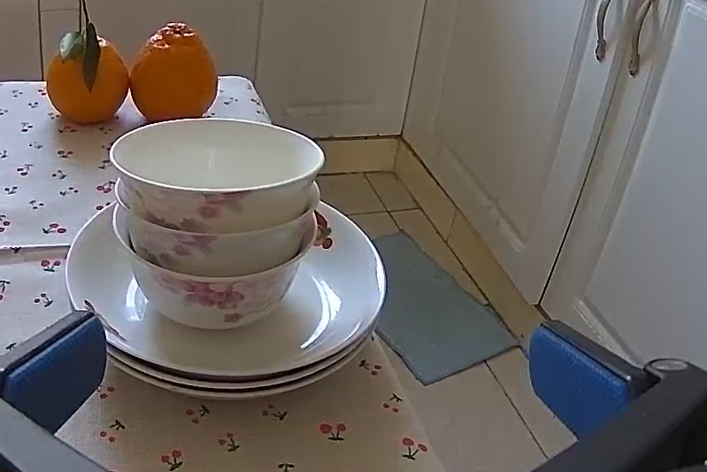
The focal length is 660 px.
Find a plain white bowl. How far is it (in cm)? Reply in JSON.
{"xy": [202, 155], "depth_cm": 36.4}
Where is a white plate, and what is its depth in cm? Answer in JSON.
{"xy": [334, 295], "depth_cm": 38.9}
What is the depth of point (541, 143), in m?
1.08
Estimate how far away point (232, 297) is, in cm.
32.1
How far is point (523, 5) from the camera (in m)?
1.09
